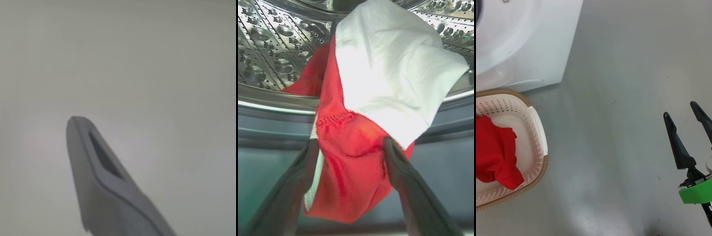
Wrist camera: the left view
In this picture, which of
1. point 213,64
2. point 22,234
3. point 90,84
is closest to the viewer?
point 22,234

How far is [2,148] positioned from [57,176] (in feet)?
0.307

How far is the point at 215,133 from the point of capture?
2.317ft

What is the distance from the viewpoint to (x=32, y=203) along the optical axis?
0.517 m

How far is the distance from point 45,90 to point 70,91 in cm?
4.6

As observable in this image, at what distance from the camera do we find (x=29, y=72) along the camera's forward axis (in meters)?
0.694

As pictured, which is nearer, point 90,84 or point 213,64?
point 90,84

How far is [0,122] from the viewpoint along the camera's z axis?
59.3 centimetres

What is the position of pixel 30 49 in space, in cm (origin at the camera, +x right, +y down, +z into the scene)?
(-17.2, -13.9, 74.0)

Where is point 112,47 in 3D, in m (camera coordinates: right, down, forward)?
(-0.009, -0.149, 0.808)

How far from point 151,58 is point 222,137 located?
20.8 centimetres

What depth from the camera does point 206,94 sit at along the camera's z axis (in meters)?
0.770

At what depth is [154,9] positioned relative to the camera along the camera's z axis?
3.118ft

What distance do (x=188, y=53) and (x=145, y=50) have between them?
0.090 m

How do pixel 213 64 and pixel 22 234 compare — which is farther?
pixel 213 64

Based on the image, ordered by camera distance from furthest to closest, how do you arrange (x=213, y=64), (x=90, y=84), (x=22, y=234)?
(x=213, y=64) > (x=90, y=84) > (x=22, y=234)

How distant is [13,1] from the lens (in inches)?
33.33

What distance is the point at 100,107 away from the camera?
67.9cm

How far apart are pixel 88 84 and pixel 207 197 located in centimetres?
26.4

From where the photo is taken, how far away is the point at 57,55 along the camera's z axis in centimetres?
74.8

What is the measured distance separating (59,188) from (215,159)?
259 millimetres

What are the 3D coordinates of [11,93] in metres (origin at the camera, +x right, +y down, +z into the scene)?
(-0.184, -0.041, 0.646)
